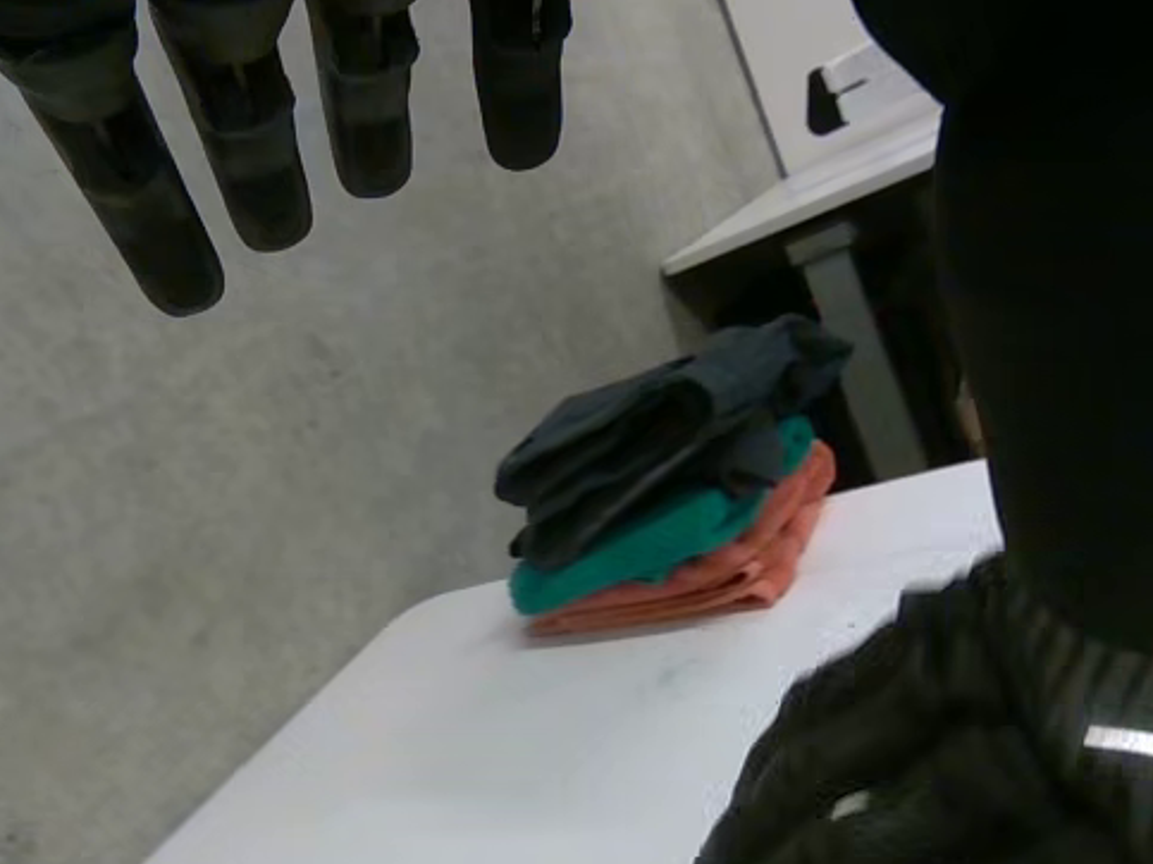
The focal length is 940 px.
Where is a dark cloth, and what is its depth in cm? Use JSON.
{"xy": [648, 435], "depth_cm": 59.7}
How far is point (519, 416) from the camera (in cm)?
124.1
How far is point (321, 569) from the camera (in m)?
0.895
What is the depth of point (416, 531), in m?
1.023
